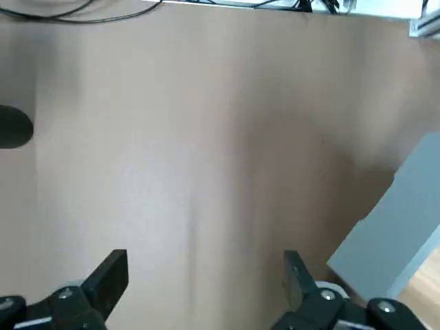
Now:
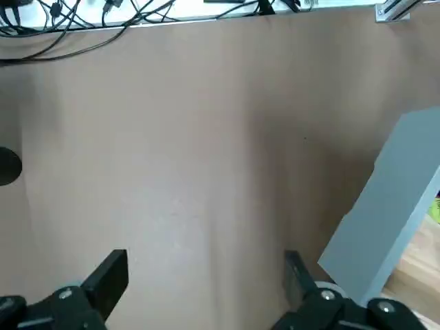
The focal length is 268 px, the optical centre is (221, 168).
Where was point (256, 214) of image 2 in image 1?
[265, 209]
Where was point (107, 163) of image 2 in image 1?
[124, 140]
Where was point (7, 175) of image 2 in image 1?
[17, 138]
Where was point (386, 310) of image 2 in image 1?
on the gripper
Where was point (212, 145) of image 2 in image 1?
[232, 135]
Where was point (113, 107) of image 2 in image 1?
[137, 83]
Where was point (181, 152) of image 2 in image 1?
[200, 138]
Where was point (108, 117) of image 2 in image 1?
[131, 92]
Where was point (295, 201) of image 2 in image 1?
[304, 200]
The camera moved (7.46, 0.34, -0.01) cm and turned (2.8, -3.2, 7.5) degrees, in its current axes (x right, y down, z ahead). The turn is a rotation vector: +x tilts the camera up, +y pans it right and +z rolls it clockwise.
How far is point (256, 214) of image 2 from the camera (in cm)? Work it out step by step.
Match in image 1: (265, 209)
Lens distortion: small
With the camera's turn undone = (265, 209) rotated by (-2.8, 3.2, -7.5) degrees = (287, 216)
Shift in x = 287 - 256 = 31 px
Pixels from centre = 287 - 221 = 66 px
Depth = (focal length · move right - pixels from centre · move ahead) / shift = (268 · 7.46 - 66 · (-0.01)) / 31 = (1999.28 - (-0.66)) / 31 = 1999.94 / 31 = 64.5 cm
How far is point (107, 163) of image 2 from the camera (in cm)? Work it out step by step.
Match in image 1: (124, 140)
Lens distortion: small
With the camera's turn undone = (124, 140) rotated by (-2.8, 3.2, -7.5) degrees = (139, 165)
Shift in x = 139 - 107 = 32 px
Pixels from centre = 139 - 221 = -82 px
Depth = (focal length · move right - pixels from centre · move ahead) / shift = (268 · 7.46 - (-82) · (-0.01)) / 32 = (1999.28 - 0.82) / 32 = 1998.46 / 32 = 62.5 cm
